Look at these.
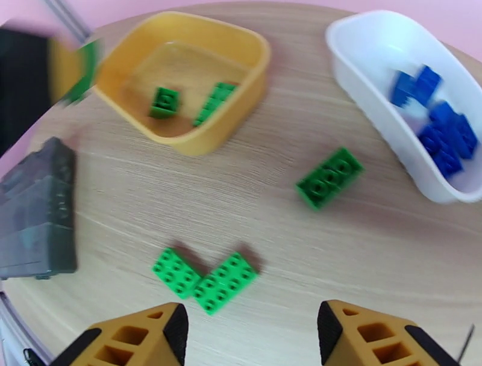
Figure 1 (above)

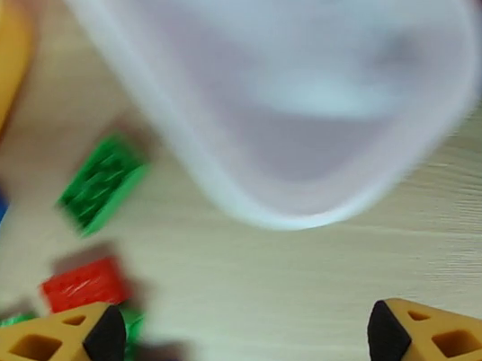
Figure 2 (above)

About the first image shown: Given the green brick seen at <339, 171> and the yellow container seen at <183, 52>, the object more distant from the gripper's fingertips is the yellow container.
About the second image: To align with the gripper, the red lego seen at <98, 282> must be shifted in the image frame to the right.
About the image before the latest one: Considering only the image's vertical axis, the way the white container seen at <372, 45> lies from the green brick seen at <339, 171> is up.
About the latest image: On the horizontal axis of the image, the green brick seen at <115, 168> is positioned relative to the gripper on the left.
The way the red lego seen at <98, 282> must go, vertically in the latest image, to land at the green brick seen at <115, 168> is up.
